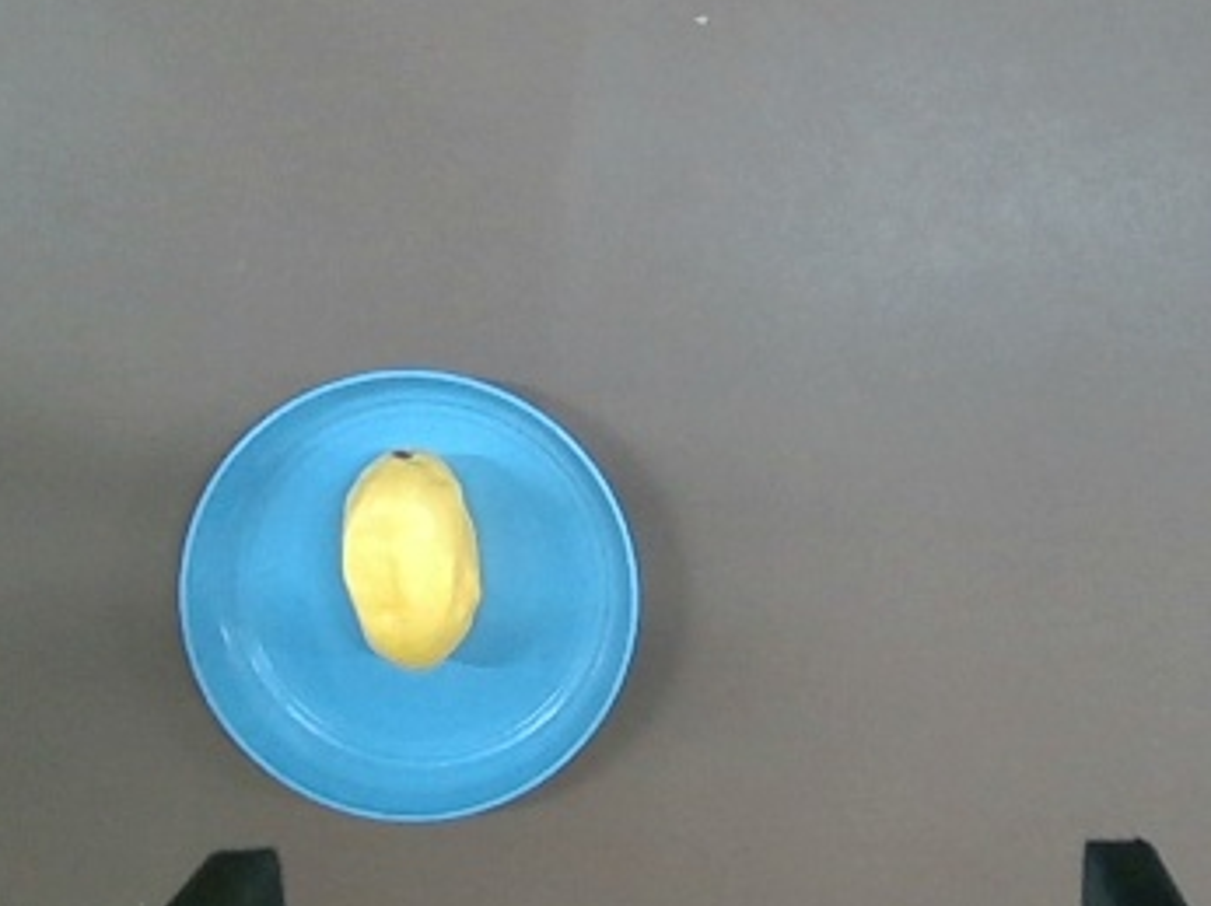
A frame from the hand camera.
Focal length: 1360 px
The z-distance from the camera to the blue plate @ x=383, y=739 is 0.602 meters.
The estimated width of the blue plate @ x=383, y=739 is 0.198 meters.
